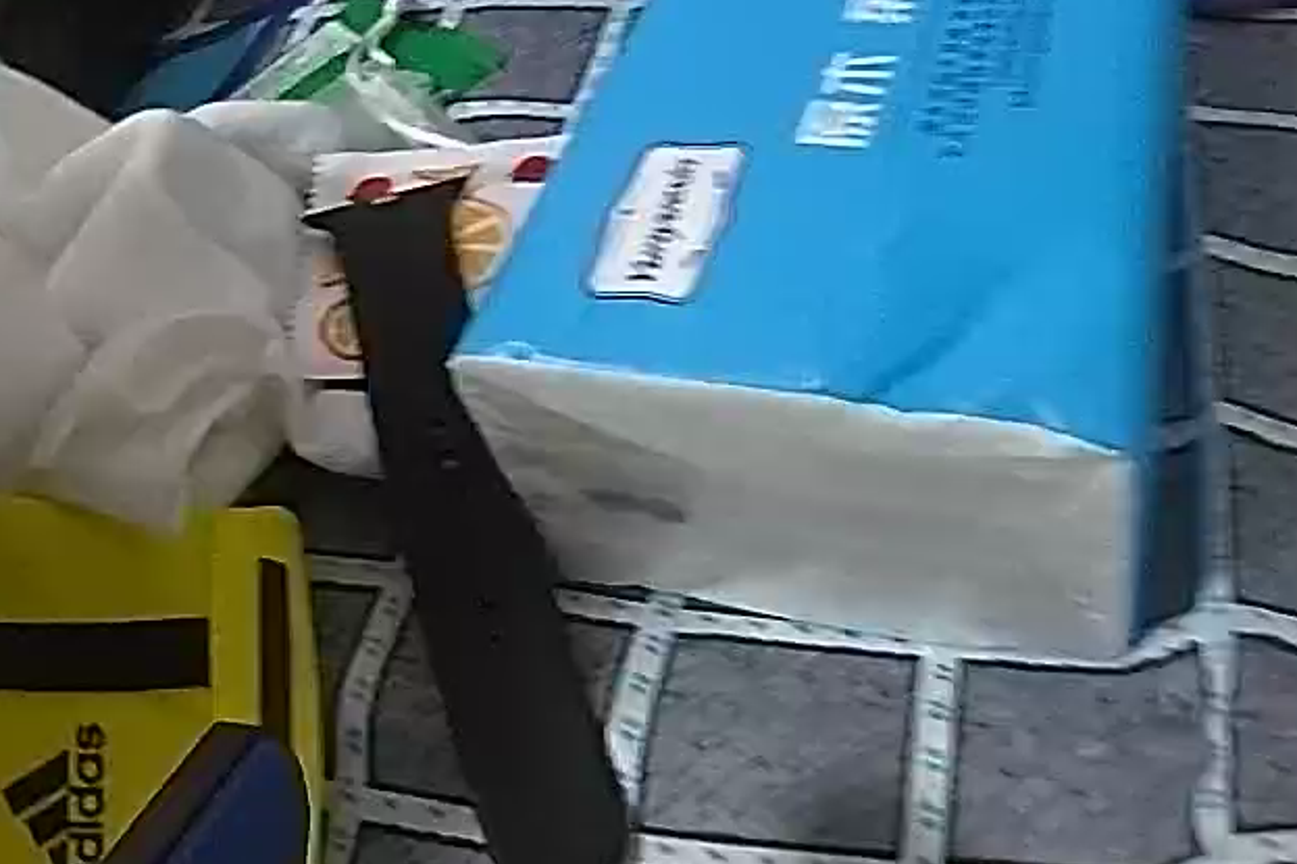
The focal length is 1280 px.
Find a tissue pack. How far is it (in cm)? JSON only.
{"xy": [817, 334], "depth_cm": 15.3}
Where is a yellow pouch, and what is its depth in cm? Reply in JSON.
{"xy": [65, 663], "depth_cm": 16.5}
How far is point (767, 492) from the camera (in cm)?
16.6
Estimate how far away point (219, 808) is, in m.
0.089
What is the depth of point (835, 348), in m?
0.152
